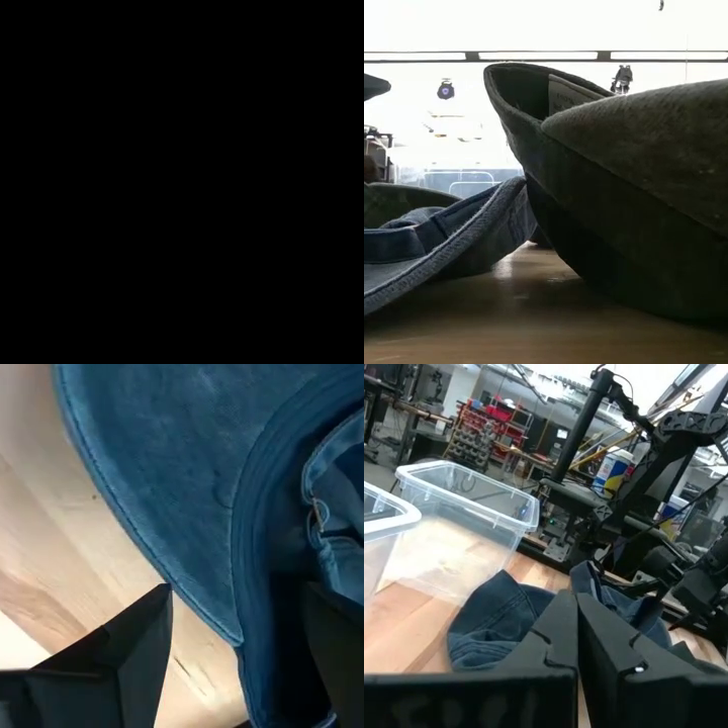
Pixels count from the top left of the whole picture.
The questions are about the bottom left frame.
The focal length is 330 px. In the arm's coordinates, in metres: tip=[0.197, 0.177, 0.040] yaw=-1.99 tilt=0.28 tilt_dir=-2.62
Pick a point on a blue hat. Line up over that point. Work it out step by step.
Blue hat: at (295, 515)
Where the gripper would land: (222, 553)
Error right in the image ≈ 0.037 m
Error up in the image ≈ 0.007 m
Image right, in the arm's axes = (cos(yaw), sin(yaw)) = (cos(-1.99), sin(-1.99)) = (-0.407, -0.913)
Image up, in the arm's axes = (-sin(yaw), cos(yaw)) = (0.913, -0.407)
Move = error right × image right + error up × image up = 0.037 × (-0.407, -0.913) + 0.007 × (0.913, -0.407) = (-0.009, -0.037) m
Target = tip + move = (0.197, 0.177) + (-0.009, -0.037) = (0.188, 0.140) m
Distance to move = √((-0.009)² + (-0.037)²) = 0.038 m
Lined up already (within 0.02 m)? 0.038 ≥ 0.02, so no
